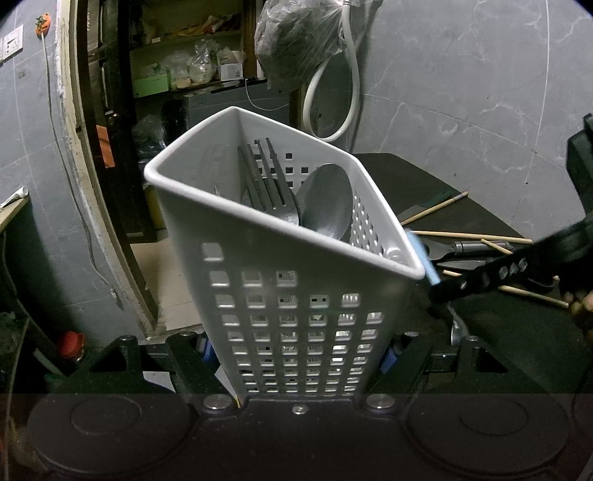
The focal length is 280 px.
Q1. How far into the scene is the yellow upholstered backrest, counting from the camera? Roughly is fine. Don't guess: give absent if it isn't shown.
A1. absent

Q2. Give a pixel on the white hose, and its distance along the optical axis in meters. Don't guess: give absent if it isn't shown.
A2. (354, 80), 0.64m

